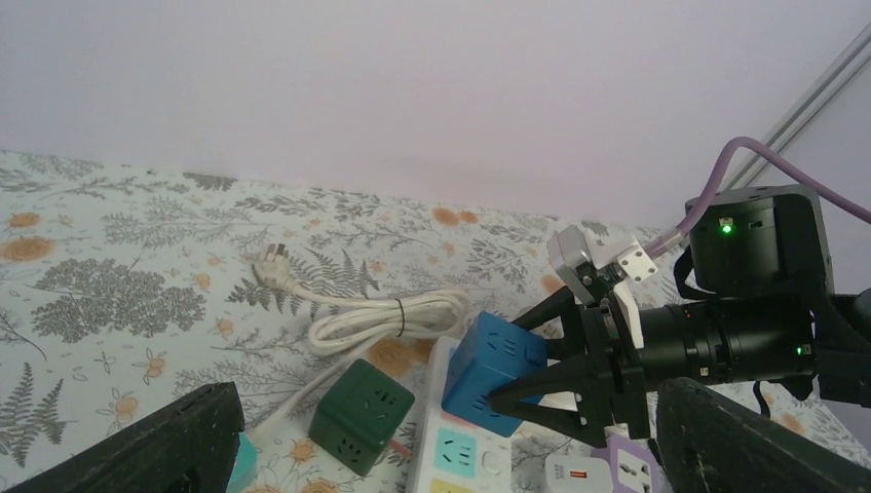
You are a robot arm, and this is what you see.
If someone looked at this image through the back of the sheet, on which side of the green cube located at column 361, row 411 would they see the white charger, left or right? left
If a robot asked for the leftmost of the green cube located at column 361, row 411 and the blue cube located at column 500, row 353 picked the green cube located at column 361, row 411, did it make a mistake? no
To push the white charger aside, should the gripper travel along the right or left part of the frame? right
